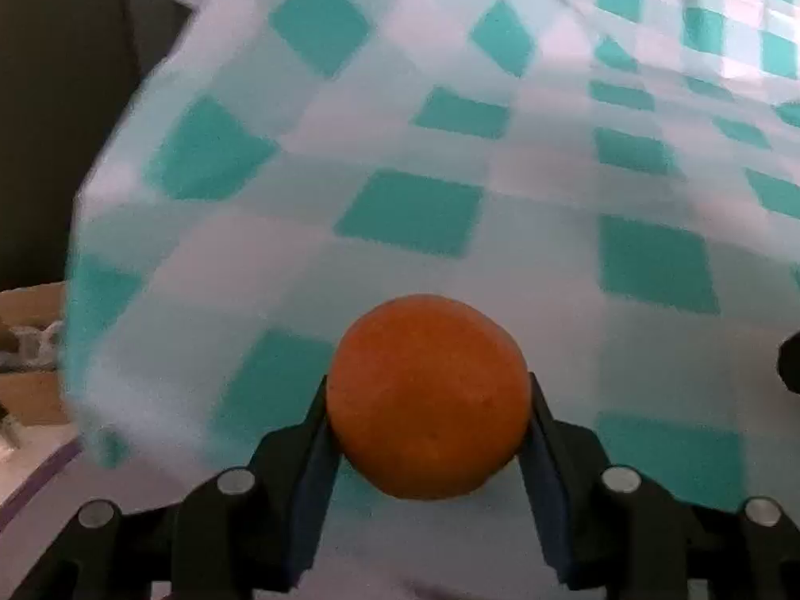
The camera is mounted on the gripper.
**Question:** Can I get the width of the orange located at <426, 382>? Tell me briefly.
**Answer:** Probably around 4.3 cm.

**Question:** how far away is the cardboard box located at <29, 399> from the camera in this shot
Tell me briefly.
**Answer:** Maybe 70.7 cm.

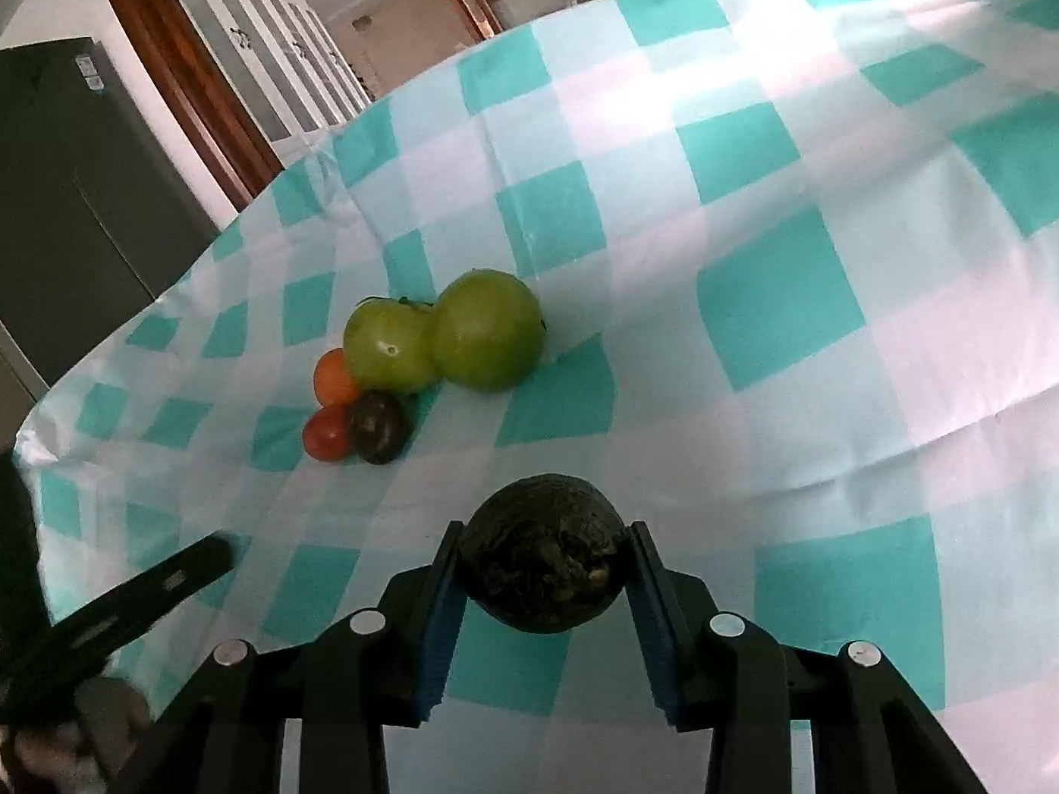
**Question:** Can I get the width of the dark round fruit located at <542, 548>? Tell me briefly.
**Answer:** Probably around 3.8 cm.

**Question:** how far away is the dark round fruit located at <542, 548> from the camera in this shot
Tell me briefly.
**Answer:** Maybe 9.8 cm.

